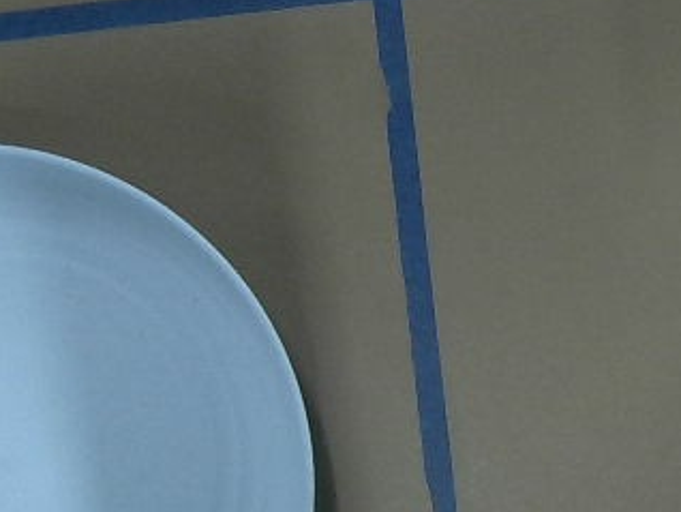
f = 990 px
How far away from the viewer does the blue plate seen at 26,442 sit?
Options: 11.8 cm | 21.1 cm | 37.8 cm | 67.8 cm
37.8 cm
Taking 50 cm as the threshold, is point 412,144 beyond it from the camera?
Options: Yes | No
No
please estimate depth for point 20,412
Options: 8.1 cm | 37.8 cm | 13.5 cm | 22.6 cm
37.8 cm
